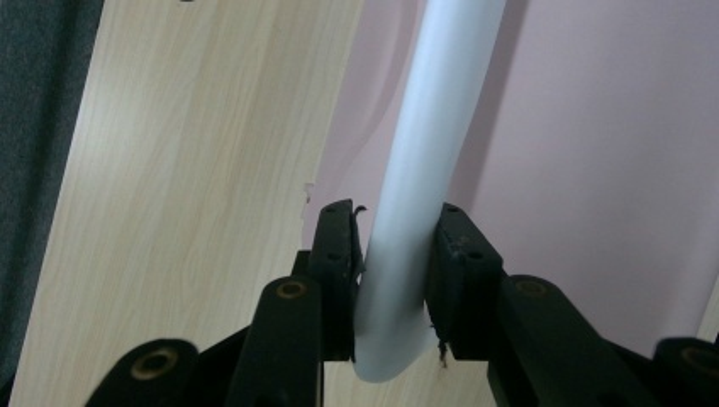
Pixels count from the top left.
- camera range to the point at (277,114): 0.338 m
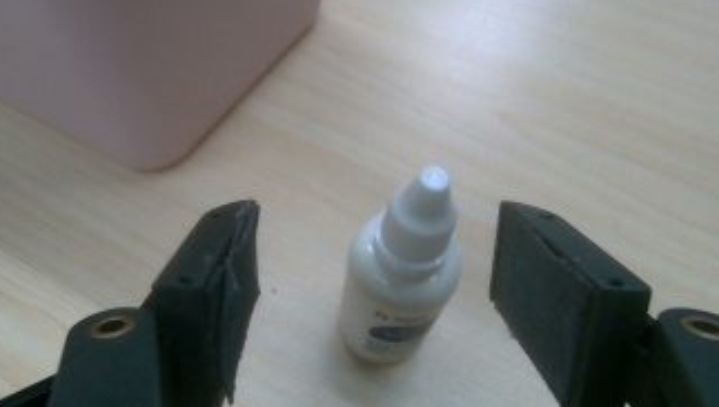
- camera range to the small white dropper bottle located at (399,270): 0.117 m
